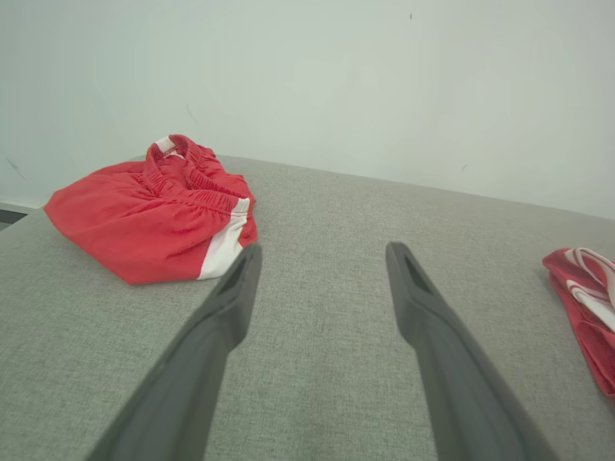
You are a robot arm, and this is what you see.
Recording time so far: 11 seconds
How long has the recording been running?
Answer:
It has been running for 11 seconds.
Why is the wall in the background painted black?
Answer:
The wall isn't black; it is a pale, whitish colour.
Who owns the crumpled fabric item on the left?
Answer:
I can't tell who owns it from the photo.
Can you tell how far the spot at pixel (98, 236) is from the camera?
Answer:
237 mm
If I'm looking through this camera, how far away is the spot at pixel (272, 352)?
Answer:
203 mm
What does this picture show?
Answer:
Two dark gripper fingers reach over a grey surface with crumpled red and white fabric items on the left and right, in front of a pale wall.
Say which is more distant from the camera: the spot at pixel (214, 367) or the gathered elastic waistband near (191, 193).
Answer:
The gathered elastic waistband near (191, 193)
